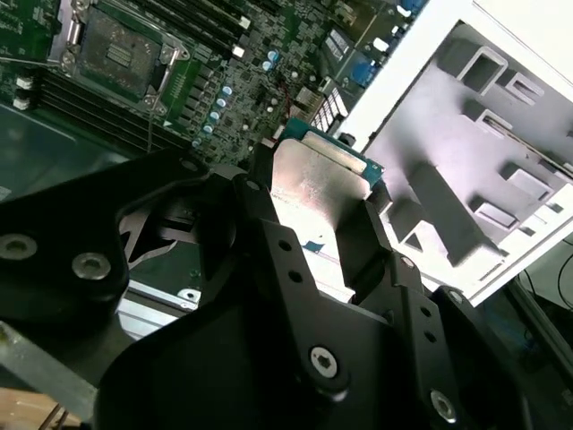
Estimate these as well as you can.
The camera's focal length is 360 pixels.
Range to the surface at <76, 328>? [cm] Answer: Roughly 6 centimetres.
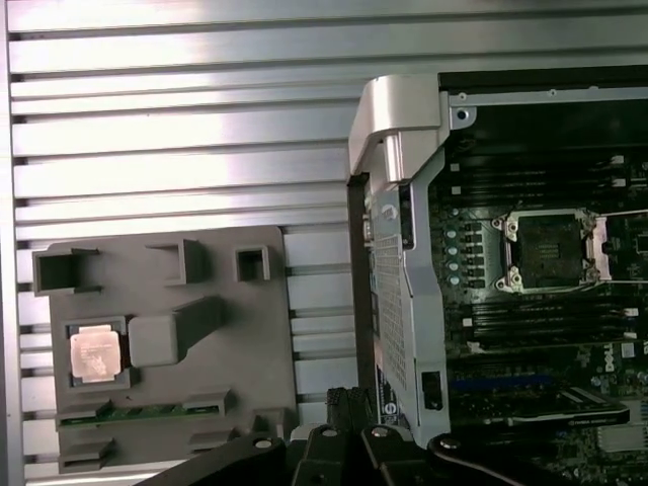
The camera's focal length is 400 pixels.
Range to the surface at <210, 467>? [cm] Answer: Roughly 9 centimetres.
